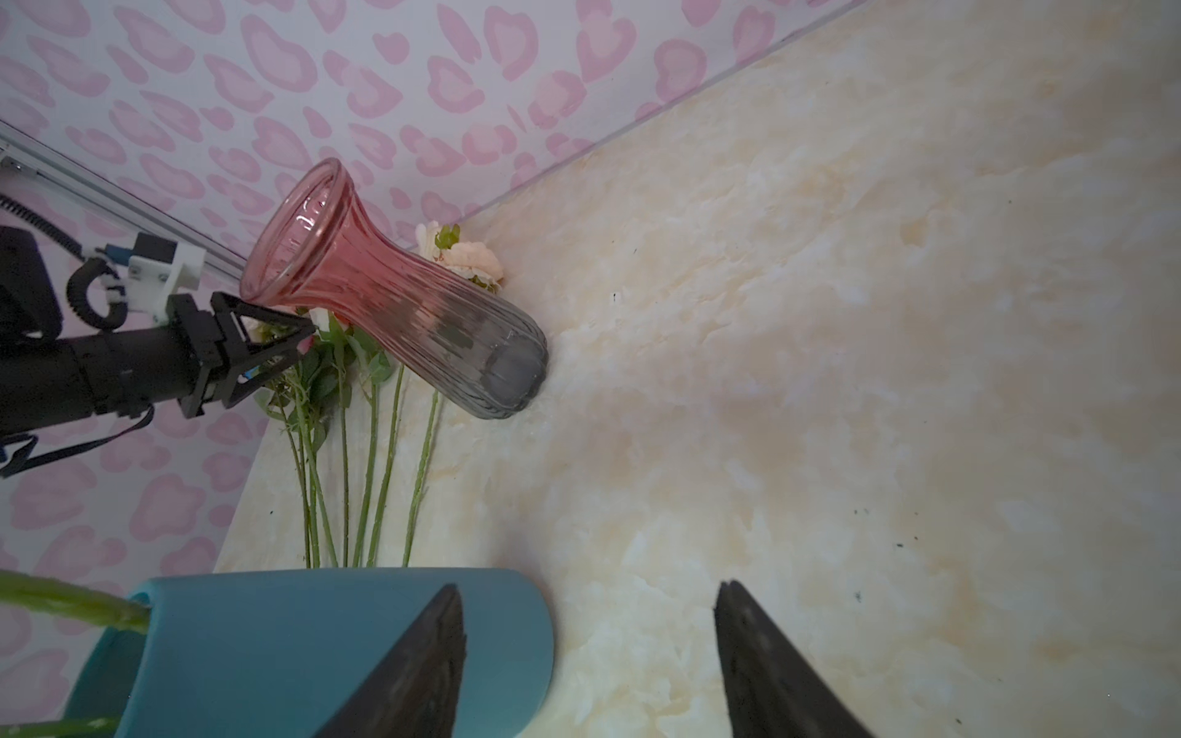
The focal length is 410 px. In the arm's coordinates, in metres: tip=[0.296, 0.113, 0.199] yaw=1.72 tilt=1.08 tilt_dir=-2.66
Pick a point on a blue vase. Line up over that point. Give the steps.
Blue vase: pixel (256, 652)
Going straight down, the gripper lands at: (760, 615)
Gap right in the picture ~ -0.147 m
Gap up in the picture ~ -0.010 m
Picture right, in the arm's axes = (cos(yaw), sin(yaw)) = (cos(1.72), sin(1.72)) = (-0.149, 0.989)
Picture up, in the arm's axes = (-sin(yaw), cos(yaw)) = (-0.989, -0.149)
Move = gap right * picture right + gap up * picture up = -0.147 * (-0.149, 0.989) + (-0.010) * (-0.989, -0.149) = (0.032, -0.144) m
New position = tip + move = (0.296, 0.113) + (0.032, -0.144) = (0.328, -0.031) m
Distance to move = sqrt(0.032**2 + (-0.144)**2) = 0.148 m
Lined up before moving (within 0.02 m)? 0.148 >= 0.02, so no
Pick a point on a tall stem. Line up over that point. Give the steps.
Tall stem: pixel (379, 513)
Going straight down, the gripper lands at: (760, 615)
Gap right in the picture ~ -0.366 m
Gap up in the picture ~ 0.094 m
Picture right, in the arm's axes = (cos(yaw), sin(yaw)) = (cos(1.72), sin(1.72)) = (-0.149, 0.989)
Picture up, in the arm's axes = (-sin(yaw), cos(yaw)) = (-0.989, -0.149)
Move = gap right * picture right + gap up * picture up = -0.366 * (-0.149, 0.989) + 0.094 * (-0.989, -0.149) = (-0.038, -0.376) m
New position = tip + move = (0.296, 0.113) + (-0.038, -0.376) = (0.258, -0.263) m
Distance to move = sqrt((-0.038)**2 + (-0.376)**2) = 0.378 m
Lined up before moving (within 0.02 m)? 0.378 >= 0.02, so no
